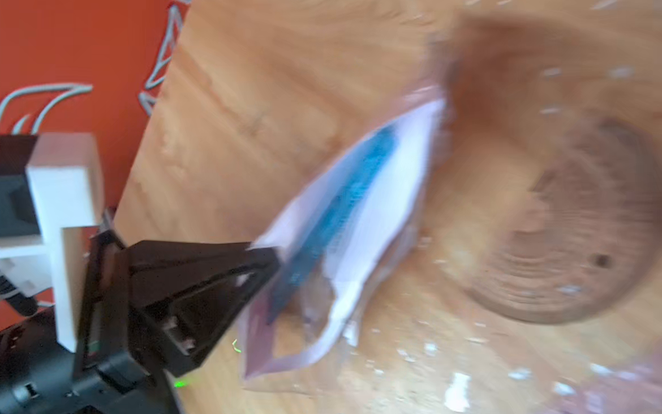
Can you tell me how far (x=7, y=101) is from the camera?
1.441 ft

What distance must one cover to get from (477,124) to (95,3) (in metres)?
0.47

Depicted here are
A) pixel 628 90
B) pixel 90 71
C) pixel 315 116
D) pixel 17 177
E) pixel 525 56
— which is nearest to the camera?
pixel 17 177

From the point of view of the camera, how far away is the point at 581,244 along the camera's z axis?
0.600 feet

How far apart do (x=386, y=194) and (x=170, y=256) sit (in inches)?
4.68

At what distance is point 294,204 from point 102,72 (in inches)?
17.07

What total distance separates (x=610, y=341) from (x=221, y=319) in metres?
0.19

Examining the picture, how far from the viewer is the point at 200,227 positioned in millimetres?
390

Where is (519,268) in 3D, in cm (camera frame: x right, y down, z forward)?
(9.2, 2.9, 19.6)

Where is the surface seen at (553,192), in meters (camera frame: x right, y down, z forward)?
(0.105, -0.006, 0.193)

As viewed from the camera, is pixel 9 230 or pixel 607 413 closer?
pixel 9 230

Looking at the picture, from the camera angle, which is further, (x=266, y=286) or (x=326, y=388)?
(x=326, y=388)

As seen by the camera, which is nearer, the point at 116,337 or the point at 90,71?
the point at 116,337

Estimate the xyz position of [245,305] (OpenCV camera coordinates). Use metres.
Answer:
(-0.051, 0.054, 0.217)

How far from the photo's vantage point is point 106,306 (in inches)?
6.74

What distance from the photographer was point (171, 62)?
48.8 cm

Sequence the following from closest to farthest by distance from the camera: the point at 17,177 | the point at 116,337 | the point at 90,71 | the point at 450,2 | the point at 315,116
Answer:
1. the point at 17,177
2. the point at 116,337
3. the point at 450,2
4. the point at 315,116
5. the point at 90,71

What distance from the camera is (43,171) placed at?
0.441 feet

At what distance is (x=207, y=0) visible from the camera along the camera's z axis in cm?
44.6

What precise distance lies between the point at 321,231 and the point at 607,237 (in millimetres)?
135

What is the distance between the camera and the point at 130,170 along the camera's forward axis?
1.735 feet

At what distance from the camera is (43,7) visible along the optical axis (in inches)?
16.67
